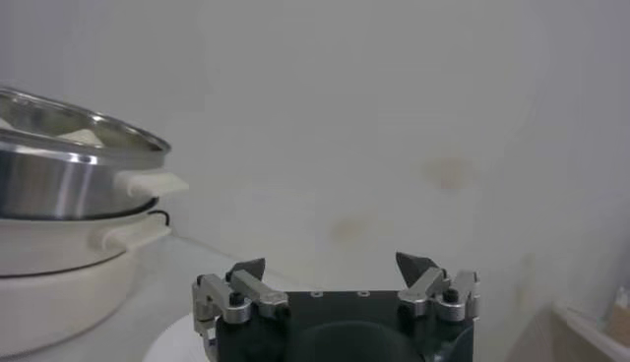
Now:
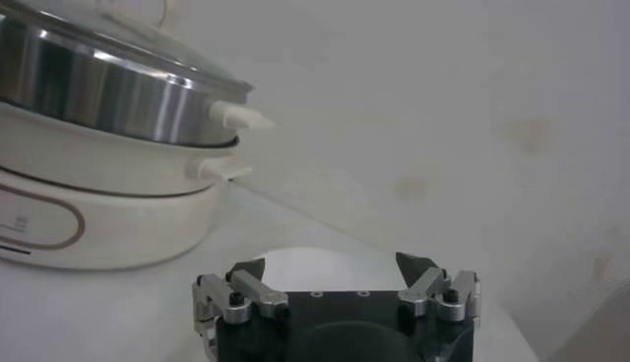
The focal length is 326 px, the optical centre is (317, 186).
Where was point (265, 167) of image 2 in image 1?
[202, 216]
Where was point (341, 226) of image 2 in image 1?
[281, 271]
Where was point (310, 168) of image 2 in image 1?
[247, 215]
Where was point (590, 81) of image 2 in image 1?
[490, 125]
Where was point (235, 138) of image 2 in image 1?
[152, 200]
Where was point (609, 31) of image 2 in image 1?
[498, 83]
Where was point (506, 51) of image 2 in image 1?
[418, 100]
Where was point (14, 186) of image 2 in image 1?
out of view
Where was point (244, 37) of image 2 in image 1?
[175, 90]
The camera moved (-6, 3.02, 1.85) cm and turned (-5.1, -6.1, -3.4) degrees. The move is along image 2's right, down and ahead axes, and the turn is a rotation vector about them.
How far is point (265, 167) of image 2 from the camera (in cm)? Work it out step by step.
In image 1: (202, 216)
Lens distortion: small
Corrected for the turn = (202, 216) rotated by (5.1, 6.1, 3.4) degrees = (239, 181)
Parallax in x = 239 - 265 = -26 px
Pixels from centre = 239 - 317 = -78 px
Depth = (focal length * move right - pixels from centre * move ahead) / parallax = (326 * (-6) - (-78) * 1.85) / (-26) = (-1956 - (-144.3)) / (-26) = -1811.7 / (-26) = 69.7 cm
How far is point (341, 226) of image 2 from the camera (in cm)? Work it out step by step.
In image 1: (281, 271)
Lens distortion: small
Corrected for the turn = (281, 271) rotated by (5.1, 6.1, 3.4) degrees = (312, 239)
Parallax in x = 312 - 341 = -29 px
Pixels from centre = 312 - 317 = -5 px
Depth = (focal length * move right - pixels from centre * move ahead) / parallax = (326 * (-6) - (-5) * 1.85) / (-29) = (-1956 - (-9.25)) / (-29) = -1946.75 / (-29) = 67.1 cm
